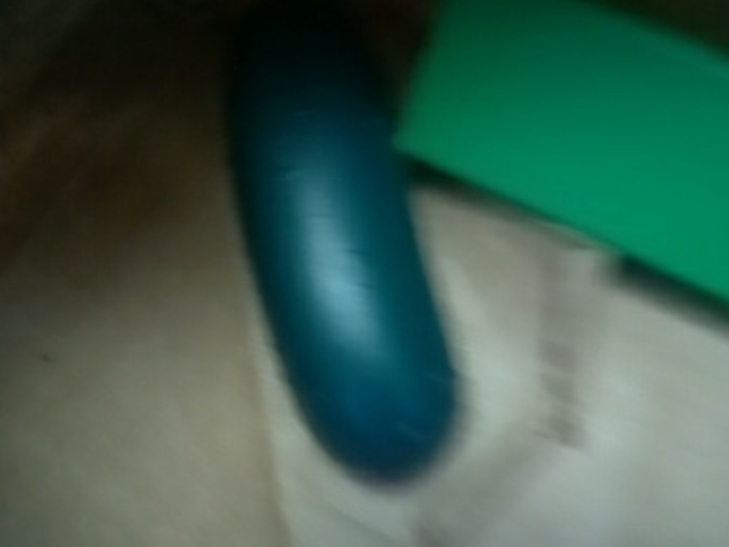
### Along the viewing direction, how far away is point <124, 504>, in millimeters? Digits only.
111

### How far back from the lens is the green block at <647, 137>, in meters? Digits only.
0.093

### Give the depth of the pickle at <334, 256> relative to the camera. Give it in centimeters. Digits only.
9.7

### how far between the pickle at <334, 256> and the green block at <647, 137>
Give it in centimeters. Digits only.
4.4

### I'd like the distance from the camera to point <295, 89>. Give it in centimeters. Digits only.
10.5

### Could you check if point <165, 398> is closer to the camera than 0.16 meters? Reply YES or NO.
YES

